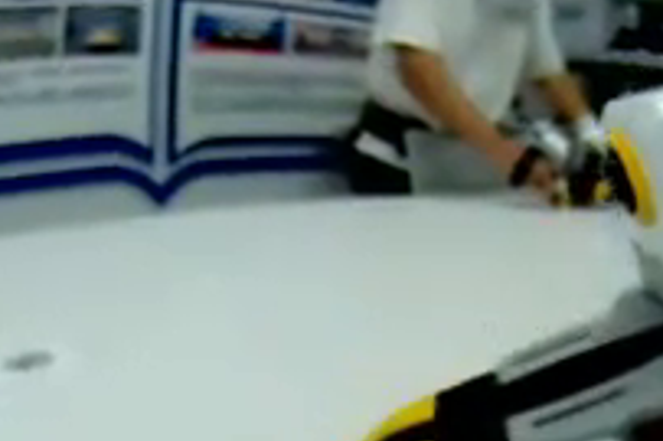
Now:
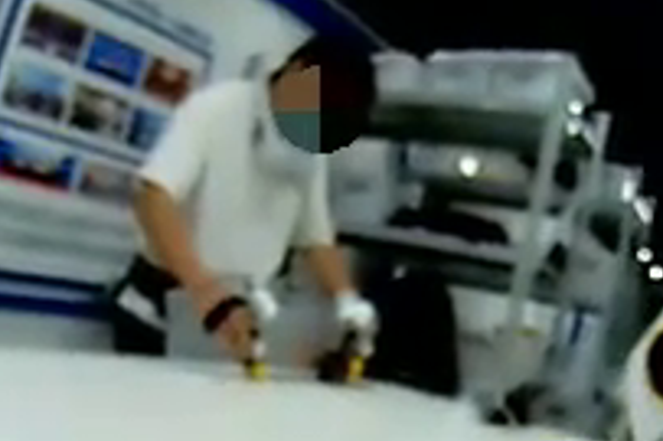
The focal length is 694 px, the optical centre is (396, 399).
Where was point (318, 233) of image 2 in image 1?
[549, 64]
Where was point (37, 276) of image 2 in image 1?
[266, 136]
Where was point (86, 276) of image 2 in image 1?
[316, 129]
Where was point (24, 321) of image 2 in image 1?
[261, 180]
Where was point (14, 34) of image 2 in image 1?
out of view
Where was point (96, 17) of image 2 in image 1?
out of view
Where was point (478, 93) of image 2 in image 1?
out of view
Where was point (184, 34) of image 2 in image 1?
out of view
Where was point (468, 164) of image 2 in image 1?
out of view
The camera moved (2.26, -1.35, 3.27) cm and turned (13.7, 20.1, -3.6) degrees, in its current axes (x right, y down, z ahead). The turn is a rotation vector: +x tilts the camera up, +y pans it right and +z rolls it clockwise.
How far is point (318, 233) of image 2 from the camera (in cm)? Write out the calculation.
In image 1: (549, 64)
Lens distortion: too large to triangulate
Depth ≈ 178.0 cm
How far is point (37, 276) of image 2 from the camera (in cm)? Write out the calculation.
In image 1: (266, 136)
Lens distortion: too large to triangulate
Depth ≈ 224.3 cm
